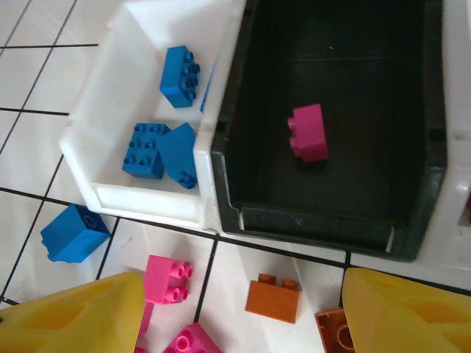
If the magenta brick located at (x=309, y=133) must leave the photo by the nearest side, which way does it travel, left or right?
right
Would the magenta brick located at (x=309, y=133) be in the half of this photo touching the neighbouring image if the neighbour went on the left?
no
